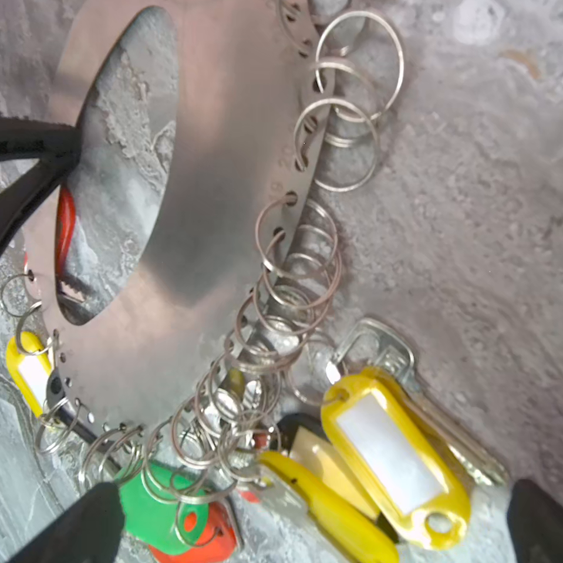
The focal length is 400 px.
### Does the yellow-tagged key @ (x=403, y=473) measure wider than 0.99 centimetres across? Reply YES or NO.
YES.

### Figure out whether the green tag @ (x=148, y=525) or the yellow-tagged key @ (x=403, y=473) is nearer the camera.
The yellow-tagged key.

